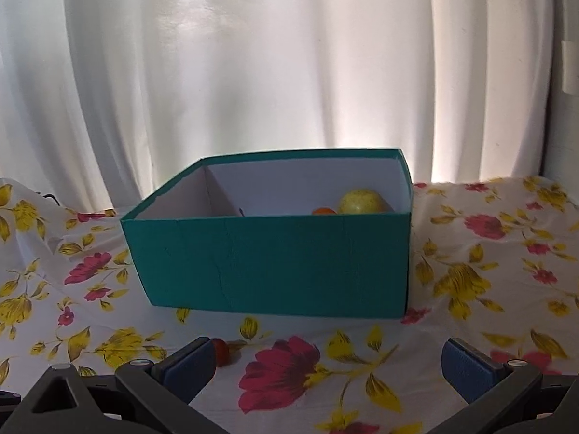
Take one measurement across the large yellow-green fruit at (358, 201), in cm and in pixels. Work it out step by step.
Physical size ≈ 5.7 cm
Endpoints: (340, 201), (384, 201)
Size in the image = 384 − 340 = 44 px
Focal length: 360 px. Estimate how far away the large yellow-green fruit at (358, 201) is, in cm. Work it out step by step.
Distance from the camera = focal length × physical size / size in the image = 360 × 5.7 / 44 = 46.6 cm
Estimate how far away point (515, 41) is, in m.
0.48
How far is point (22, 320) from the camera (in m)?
0.35
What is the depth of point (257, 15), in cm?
44.9
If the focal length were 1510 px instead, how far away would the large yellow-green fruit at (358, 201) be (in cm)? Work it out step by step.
Distance from the camera = focal length × physical size / size in the image = 1510 × 5.7 / 44 = 195.6 cm
